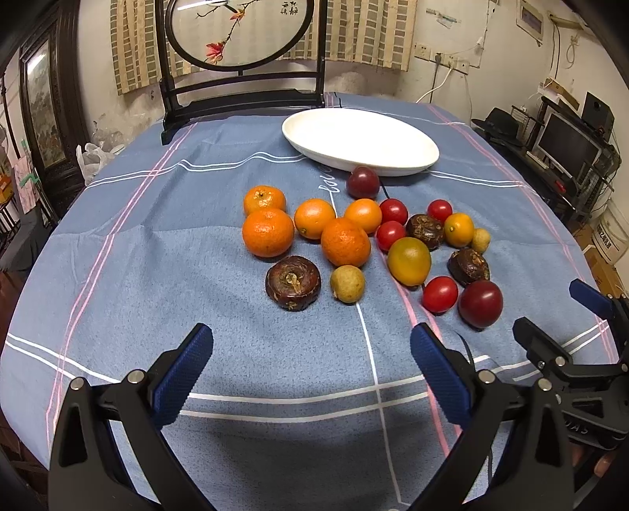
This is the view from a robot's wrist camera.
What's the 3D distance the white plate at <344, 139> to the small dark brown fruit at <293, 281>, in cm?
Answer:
~30.4 centimetres
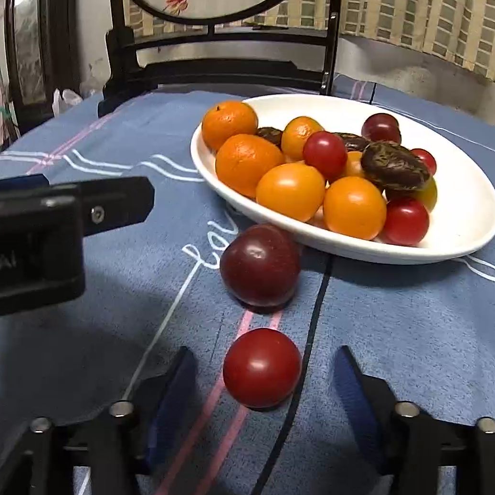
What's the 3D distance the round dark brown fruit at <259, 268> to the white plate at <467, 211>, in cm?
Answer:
~18.3 centimetres
